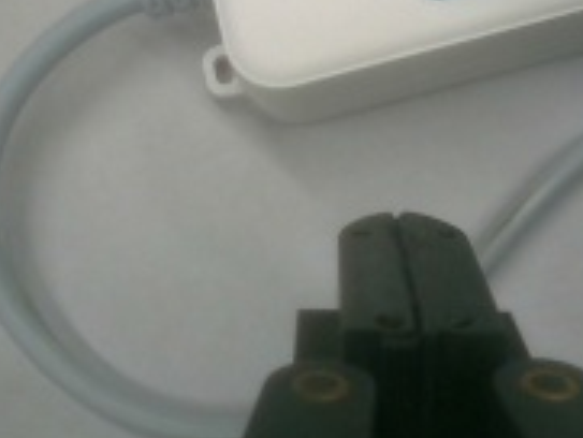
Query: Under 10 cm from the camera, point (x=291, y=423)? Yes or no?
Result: yes
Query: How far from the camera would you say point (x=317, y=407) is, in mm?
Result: 69 mm
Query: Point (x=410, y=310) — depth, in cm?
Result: 8.5 cm
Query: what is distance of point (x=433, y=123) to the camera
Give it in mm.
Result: 162 mm
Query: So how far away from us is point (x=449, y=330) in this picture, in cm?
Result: 8.0 cm
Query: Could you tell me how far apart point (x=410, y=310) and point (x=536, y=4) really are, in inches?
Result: 3.1 in
